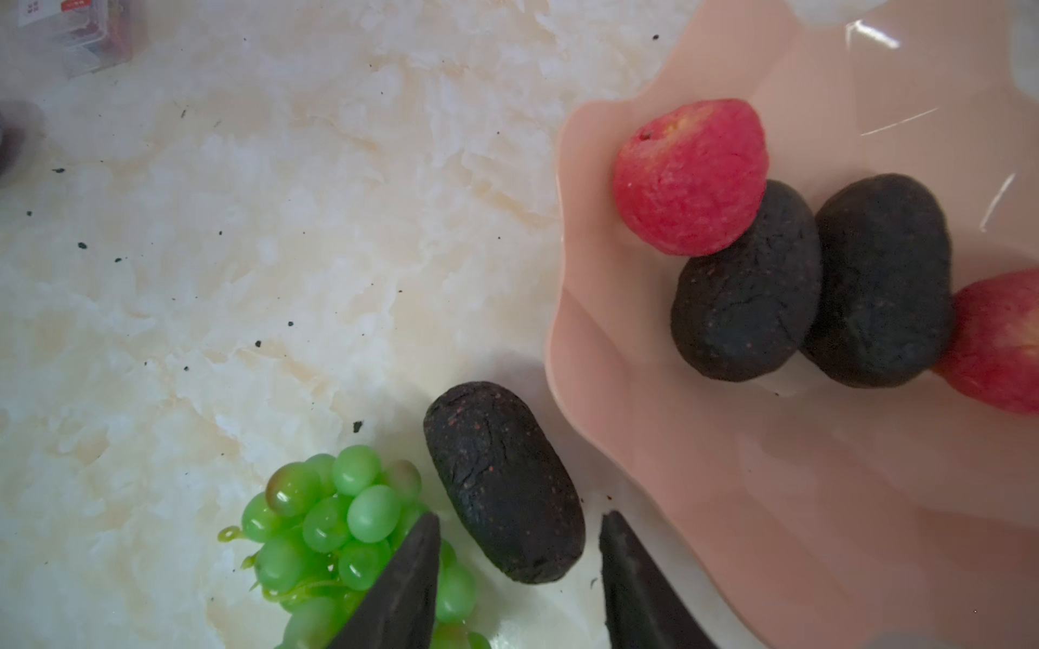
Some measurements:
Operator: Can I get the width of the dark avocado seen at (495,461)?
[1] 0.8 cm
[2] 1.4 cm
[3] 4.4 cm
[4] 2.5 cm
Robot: 3
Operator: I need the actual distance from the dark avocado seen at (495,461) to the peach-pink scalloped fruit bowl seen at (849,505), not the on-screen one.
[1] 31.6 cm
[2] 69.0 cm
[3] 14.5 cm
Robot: 3
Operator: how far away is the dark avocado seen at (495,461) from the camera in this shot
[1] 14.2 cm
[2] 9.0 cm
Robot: 1
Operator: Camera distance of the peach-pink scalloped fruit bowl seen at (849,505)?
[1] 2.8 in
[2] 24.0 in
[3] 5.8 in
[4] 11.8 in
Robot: 3
